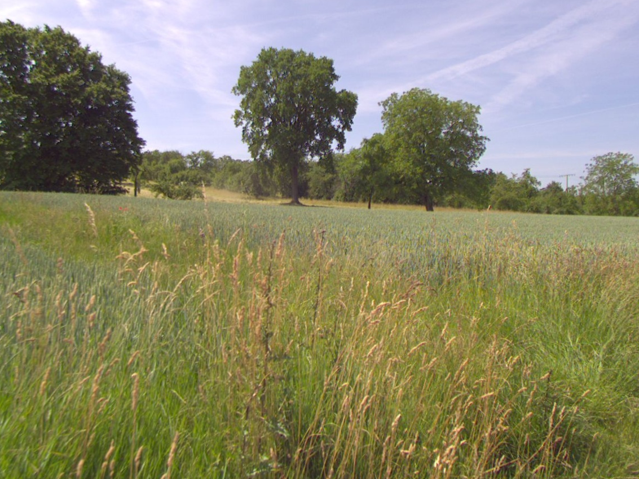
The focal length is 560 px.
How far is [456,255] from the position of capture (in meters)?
7.18

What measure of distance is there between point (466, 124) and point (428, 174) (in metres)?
7.74

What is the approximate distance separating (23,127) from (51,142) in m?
2.79

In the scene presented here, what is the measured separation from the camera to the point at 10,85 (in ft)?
130

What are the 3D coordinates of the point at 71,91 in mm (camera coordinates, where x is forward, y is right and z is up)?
(37164, -17243, 9971)

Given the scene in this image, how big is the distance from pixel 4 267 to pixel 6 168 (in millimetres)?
39478

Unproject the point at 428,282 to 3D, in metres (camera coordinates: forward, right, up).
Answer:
(6.88, 1.29, -0.48)

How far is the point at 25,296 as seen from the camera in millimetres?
4203

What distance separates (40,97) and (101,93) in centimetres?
416

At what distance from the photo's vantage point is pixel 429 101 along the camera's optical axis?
2590 inches

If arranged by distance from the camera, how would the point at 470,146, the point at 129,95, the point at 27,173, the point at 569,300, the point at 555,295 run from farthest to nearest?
1. the point at 470,146
2. the point at 129,95
3. the point at 27,173
4. the point at 569,300
5. the point at 555,295

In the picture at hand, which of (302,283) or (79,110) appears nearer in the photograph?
(302,283)

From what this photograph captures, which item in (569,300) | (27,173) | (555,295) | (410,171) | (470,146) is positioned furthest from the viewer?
(470,146)

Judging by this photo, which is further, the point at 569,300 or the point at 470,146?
the point at 470,146

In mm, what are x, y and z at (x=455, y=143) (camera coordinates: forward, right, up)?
(67010, 15877, 10844)

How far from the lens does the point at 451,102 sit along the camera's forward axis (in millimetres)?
69270

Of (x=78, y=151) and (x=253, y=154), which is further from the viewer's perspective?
(x=253, y=154)

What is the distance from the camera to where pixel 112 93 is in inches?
1551

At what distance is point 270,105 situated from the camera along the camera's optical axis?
239ft

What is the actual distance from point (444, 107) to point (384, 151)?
30.7 feet

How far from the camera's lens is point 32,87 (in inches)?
1443

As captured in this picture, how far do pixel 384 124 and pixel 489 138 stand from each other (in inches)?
515

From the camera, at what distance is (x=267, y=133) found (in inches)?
3108
